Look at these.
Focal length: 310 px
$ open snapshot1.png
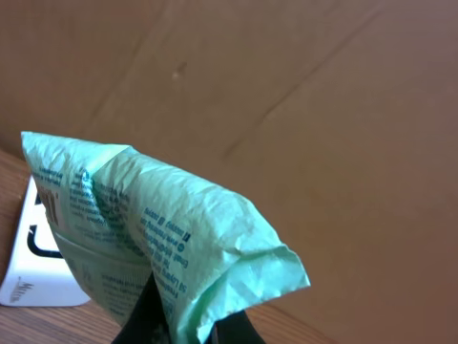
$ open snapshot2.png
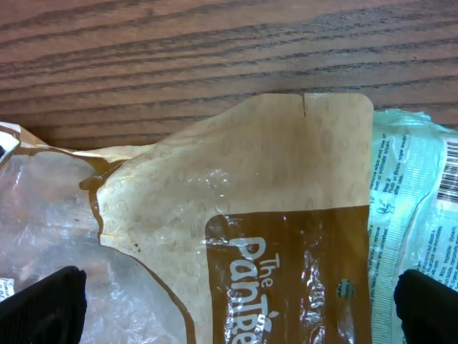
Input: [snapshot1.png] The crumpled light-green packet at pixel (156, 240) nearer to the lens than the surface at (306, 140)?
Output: Yep.
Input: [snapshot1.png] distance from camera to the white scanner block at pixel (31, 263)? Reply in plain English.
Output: Somewhere near 0.253 m.
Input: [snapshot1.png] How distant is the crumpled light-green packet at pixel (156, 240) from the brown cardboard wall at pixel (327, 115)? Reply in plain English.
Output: They're about 0.290 m apart.
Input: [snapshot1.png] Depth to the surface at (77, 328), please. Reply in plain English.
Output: 0.302 m.
